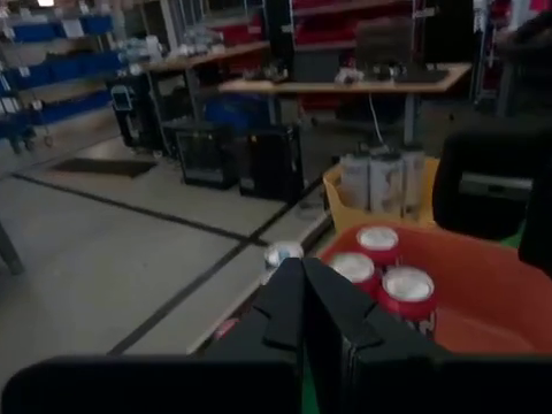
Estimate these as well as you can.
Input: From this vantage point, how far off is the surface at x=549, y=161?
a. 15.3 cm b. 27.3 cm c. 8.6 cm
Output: a. 15.3 cm
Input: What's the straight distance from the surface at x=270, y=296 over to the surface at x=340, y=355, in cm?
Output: 1.9 cm
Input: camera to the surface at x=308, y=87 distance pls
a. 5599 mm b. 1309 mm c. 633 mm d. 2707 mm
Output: d. 2707 mm
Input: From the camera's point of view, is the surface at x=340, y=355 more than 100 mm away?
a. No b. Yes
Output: a. No
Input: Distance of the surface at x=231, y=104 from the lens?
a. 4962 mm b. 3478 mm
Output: b. 3478 mm
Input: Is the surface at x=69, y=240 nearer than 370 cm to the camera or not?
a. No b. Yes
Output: b. Yes
